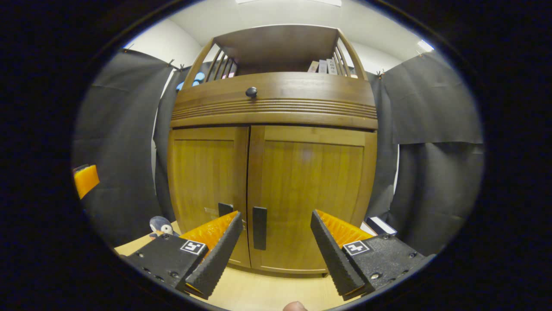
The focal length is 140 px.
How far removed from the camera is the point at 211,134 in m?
0.297

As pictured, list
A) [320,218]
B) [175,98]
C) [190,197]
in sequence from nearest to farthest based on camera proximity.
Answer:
[320,218] → [190,197] → [175,98]

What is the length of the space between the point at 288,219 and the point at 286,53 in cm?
84.9

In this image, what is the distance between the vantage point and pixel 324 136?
260 millimetres

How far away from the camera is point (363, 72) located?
257 millimetres

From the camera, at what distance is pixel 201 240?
78mm

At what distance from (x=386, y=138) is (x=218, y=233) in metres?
1.196

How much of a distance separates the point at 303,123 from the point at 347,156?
118 millimetres

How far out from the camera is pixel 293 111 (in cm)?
26.6

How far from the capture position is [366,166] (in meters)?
0.247

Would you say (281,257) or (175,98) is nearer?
(281,257)

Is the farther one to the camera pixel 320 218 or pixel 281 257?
pixel 281 257

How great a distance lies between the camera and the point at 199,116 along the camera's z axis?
30.1 centimetres

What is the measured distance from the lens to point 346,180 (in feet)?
0.838

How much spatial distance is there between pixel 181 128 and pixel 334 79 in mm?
429

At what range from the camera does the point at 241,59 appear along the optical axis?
1.990 feet

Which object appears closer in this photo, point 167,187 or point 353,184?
point 353,184

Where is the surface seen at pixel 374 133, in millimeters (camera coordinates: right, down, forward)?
(209, -62, 239)

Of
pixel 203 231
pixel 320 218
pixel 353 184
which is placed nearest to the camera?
pixel 203 231

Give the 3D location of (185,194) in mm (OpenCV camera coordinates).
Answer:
(-262, 117, 324)

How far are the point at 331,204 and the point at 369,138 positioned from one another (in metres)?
0.176

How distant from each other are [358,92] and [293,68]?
0.575 metres

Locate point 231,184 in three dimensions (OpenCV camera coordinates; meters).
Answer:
(-0.102, 0.066, 0.298)
